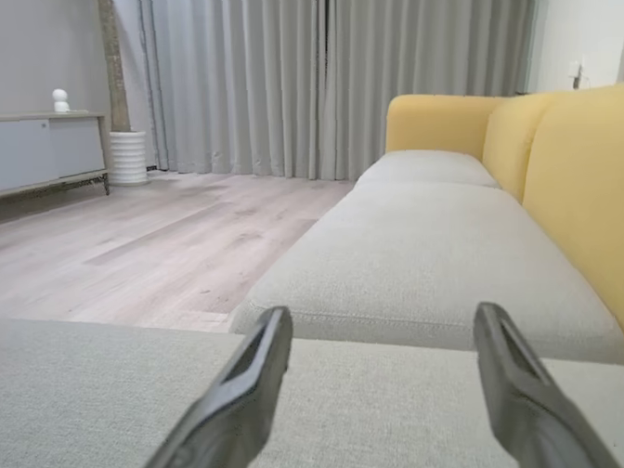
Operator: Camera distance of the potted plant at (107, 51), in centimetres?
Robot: approx. 330 cm
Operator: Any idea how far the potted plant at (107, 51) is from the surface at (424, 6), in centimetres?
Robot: approx. 219 cm
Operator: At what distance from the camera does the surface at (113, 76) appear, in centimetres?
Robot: approx. 333 cm
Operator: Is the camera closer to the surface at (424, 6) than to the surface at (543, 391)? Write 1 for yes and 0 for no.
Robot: 0
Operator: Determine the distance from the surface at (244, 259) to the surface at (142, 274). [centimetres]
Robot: approx. 37 cm
